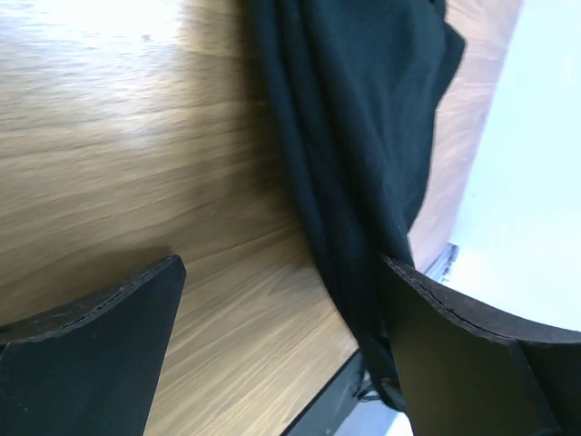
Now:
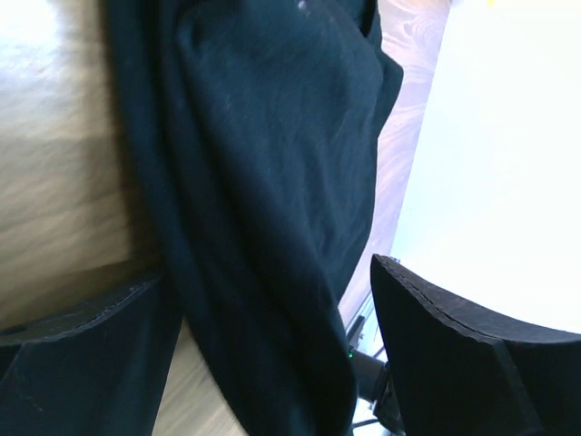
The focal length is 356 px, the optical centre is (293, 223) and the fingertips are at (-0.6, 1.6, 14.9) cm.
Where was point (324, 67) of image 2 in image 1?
[395, 10]
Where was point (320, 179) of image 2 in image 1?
[382, 126]
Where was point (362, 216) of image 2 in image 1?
[417, 182]
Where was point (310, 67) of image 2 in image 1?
[382, 9]
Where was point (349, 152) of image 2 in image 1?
[408, 110]
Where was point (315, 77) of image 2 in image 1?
[387, 20]
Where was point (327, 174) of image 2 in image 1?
[389, 125]
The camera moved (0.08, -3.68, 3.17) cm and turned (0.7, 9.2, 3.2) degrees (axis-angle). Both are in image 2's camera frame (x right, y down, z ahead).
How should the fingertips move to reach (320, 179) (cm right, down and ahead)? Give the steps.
Match in image 1: (382, 126)
Lens distortion: small
With the camera's turn undone = (382, 126) rotated by (-0.7, -9.2, -3.2) degrees = (318, 130)
Disparity in y = 130 - 179 = -49 px
Pixels from centre = 130 - 223 = -93 px
Depth = (focal length * move down - pixels from centre * move ahead) / disparity = (356 * (-3.68) - (-93) * 3.17) / (-49) = (-1310.08 - (-294.81)) / (-49) = -1015.27 / (-49) = 20.7 cm
Right of the camera = (x - centre x) * depth / focal length = (320 - 293) * 20.7 / 356 = 1.6 cm
Down from the camera = (y - centre y) * depth / focal length = (179 - 223) * 20.7 / 356 = -2.6 cm
From the fingertips = (right, down, depth) - fingertips = (1.6, -2.6, 20.7) - (-0.6, 1.6, 14.9) = (2.2, -4.2, 5.8) cm
Between the fingers? no
